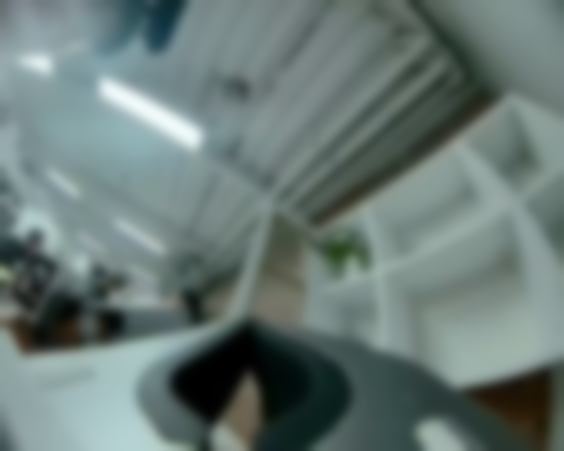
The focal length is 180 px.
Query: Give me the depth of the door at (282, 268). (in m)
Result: I'd estimate 0.65 m.
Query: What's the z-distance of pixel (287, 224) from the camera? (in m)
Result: I'd say 0.79 m.
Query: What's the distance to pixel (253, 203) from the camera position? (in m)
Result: I'd estimate 2.18 m.
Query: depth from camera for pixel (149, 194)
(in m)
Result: The depth is 2.30 m.
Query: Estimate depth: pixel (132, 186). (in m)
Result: Around 2.21 m.
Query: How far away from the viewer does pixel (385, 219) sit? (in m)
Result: Looks like 0.74 m.
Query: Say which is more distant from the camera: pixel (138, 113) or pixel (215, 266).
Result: Pixel (215, 266) is more distant.
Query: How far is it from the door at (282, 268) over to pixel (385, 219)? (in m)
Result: approx 0.50 m
